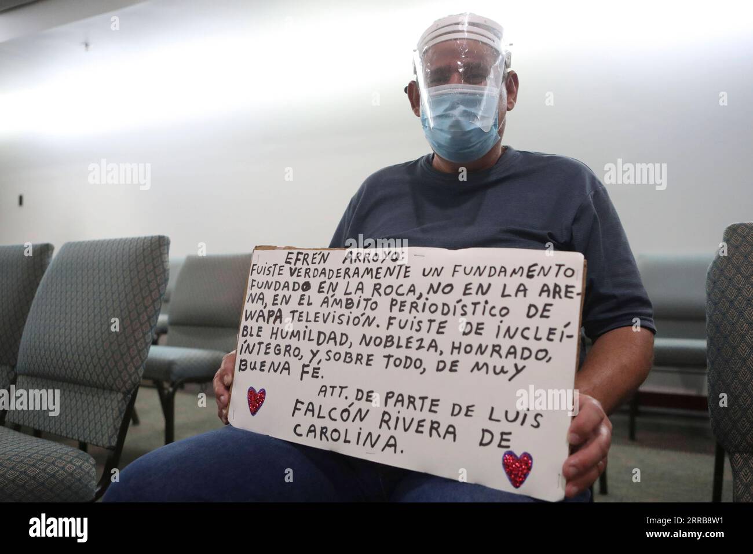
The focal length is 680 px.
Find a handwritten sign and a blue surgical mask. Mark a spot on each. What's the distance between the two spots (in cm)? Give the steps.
Handwritten sign: pixel (416, 358), depth ≈ 93.4 cm
Blue surgical mask: pixel (462, 122), depth ≈ 118.2 cm
Gap across the image ≈ 39.0 cm
Depth gap = 118.2 - 93.4 = 24.8 cm
Distance = sqrt(gap across the image^2 + depth gap^2) = sqrt(39.0^2 + 24.8^2) = 46.2 cm
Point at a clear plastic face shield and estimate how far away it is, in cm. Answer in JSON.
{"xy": [461, 72], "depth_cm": 119.2}
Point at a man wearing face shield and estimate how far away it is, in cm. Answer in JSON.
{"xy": [447, 217], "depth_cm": 117.4}
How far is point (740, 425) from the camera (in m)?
1.05
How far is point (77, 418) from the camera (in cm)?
140.7
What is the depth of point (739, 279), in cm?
105.9
